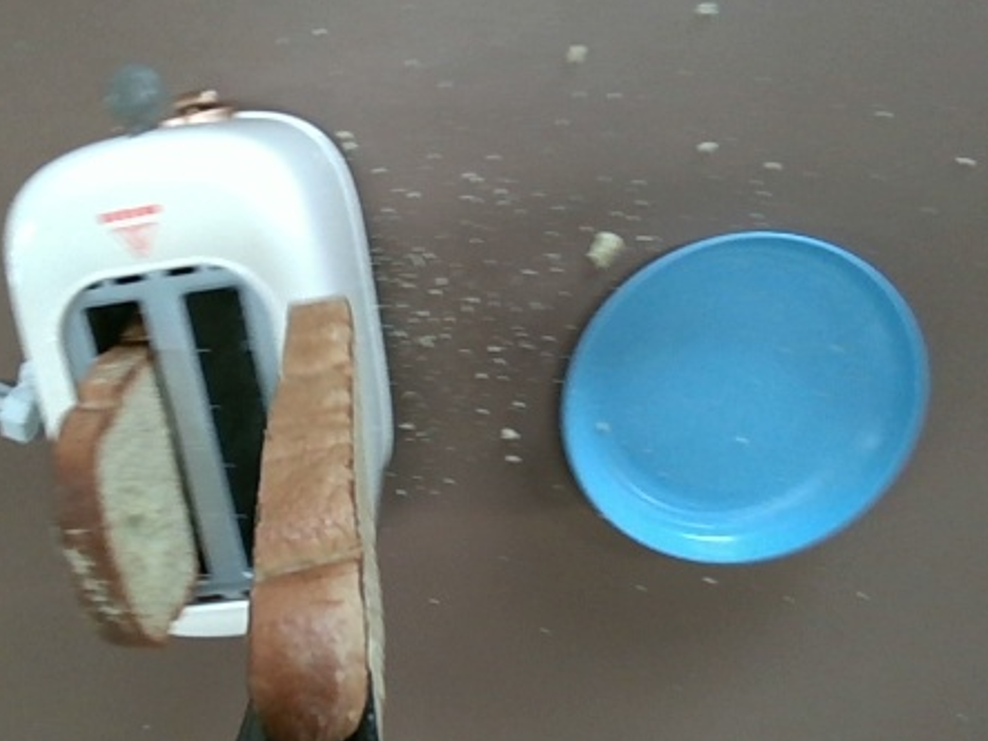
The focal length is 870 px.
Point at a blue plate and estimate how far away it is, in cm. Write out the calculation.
Pixel: (746, 390)
Endpoints: (564, 397), (926, 397)
Apparent span = 926 - 564 = 362 px
Actual span ≈ 19.9 cm
Depth = focal length * actual span / apparent span = 870 * 19.9 / 362 = 47.8 cm
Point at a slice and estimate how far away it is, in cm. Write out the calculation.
Pixel: (123, 506)
Endpoints: (89, 372), (152, 643)
Apparent span = sqrt((152 - 89)^2 + (643 - 372)^2) = 278 px
Actual span ≈ 10.5 cm
Depth = focal length * actual span / apparent span = 870 * 10.5 / 278 = 32.9 cm
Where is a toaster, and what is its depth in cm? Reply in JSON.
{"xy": [188, 228], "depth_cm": 32.8}
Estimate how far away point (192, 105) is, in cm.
42.6
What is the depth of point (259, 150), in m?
0.33
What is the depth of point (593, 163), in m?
0.47
